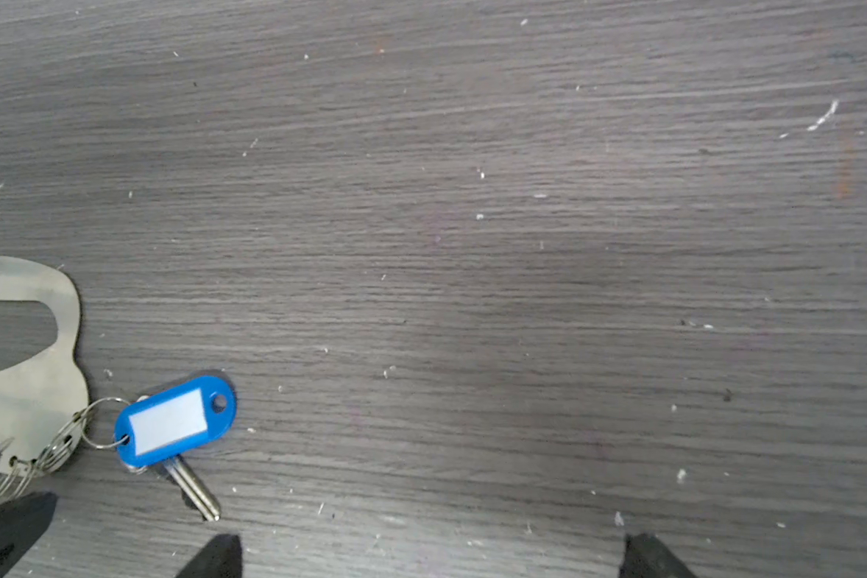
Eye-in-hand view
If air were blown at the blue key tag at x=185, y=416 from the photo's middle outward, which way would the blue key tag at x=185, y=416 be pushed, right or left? left
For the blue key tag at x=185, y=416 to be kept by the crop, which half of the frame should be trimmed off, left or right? right
